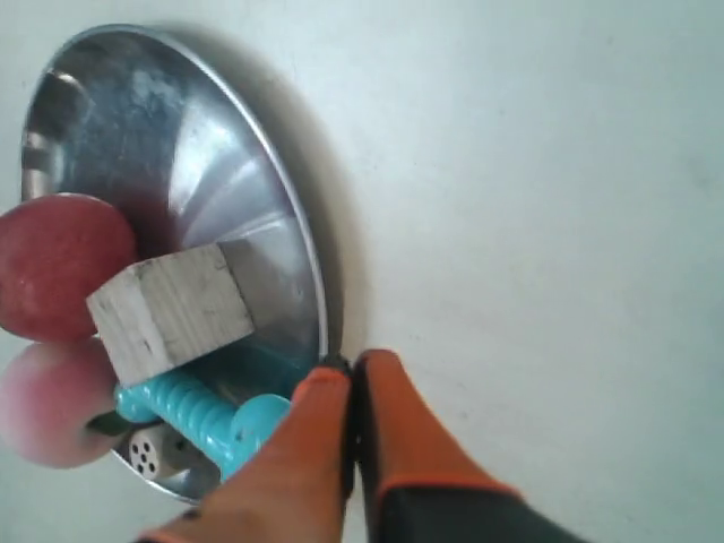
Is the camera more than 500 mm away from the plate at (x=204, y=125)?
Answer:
no
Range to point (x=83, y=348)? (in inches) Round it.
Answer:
13 in
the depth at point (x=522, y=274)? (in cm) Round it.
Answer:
20 cm
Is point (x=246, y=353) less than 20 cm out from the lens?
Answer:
no
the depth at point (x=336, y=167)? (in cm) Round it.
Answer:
24 cm
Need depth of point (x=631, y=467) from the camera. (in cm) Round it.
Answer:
19 cm
